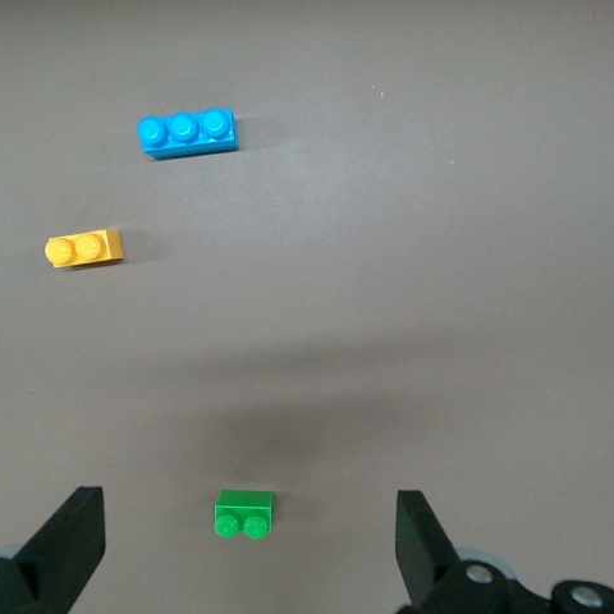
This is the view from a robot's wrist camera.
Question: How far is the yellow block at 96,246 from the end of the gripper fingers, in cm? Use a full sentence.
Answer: The yellow block at 96,246 is located 40.2 centimetres from the end effector's fingertips.

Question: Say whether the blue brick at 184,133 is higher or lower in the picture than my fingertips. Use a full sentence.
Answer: The blue brick at 184,133 is higher in the picture.

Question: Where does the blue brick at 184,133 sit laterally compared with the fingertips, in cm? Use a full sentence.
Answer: The left/right gap between the gripper fingers and the blue brick at 184,133 measures 8.7 centimetres left.

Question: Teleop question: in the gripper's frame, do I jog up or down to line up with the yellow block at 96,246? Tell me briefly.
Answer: The gripper should go up.

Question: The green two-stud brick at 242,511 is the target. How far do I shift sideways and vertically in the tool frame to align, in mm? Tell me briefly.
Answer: Shift 36 millimetres left and 188 millimetres down.

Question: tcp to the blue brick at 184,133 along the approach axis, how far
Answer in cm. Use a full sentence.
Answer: The gripper's remaining advance to be level with the blue brick at 184,133 is 33.4 centimetres.

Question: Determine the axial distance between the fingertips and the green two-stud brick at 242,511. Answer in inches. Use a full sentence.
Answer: Projected onto the approach axis, the distance from the fingertips to the green two-stud brick at 242,511 comes to 14.3 inches.

